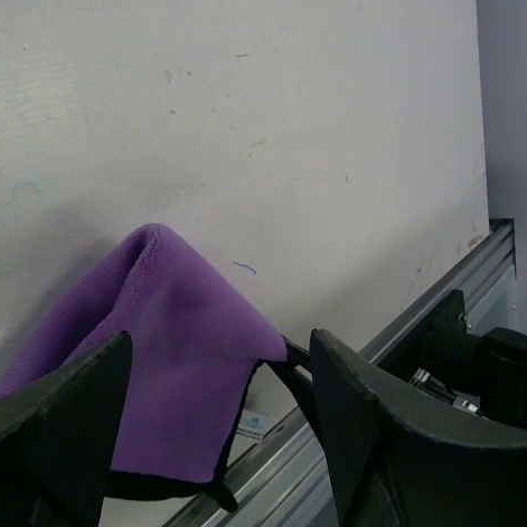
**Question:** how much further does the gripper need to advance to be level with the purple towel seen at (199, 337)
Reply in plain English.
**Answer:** The approach-axis offset between the TCP and the purple towel is 5.5 centimetres.

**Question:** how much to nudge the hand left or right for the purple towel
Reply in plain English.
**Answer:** The side offset from the fingertips to the purple towel works out to 1.8 centimetres to the left.

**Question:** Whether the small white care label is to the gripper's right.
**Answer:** yes

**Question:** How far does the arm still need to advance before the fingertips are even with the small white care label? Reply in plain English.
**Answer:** The gripper's remaining advance to be level with the small white care label is 4.8 centimetres.

